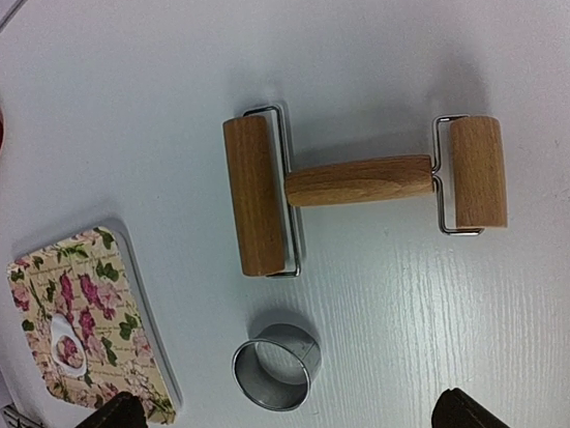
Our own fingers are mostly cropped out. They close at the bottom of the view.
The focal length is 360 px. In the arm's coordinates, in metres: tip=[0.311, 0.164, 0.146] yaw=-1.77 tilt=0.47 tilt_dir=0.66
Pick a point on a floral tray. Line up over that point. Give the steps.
Floral tray: at (85, 325)
Where the gripper would land: (377, 276)
Error right in the picture ≈ -0.319 m
Error up in the picture ≈ -0.097 m
Picture right, in the arm's axes = (cos(yaw), sin(yaw)) = (cos(-1.77), sin(-1.77)) = (-0.198, -0.980)
Picture up, in the arm's axes = (-sin(yaw), cos(yaw)) = (0.980, -0.198)
Move = error right · picture right + error up · picture up = -0.319 · (-0.198, -0.980) + (-0.097) · (0.980, -0.198) = (-0.032, 0.332) m
Goal = tip + move = (0.311, 0.164) + (-0.032, 0.332) = (0.279, 0.496) m
Length of the move = √((-0.032)² + 0.332²) = 0.334 m
Lined up to begin with (within 0.02 m)? 0.334 ≥ 0.02, so no
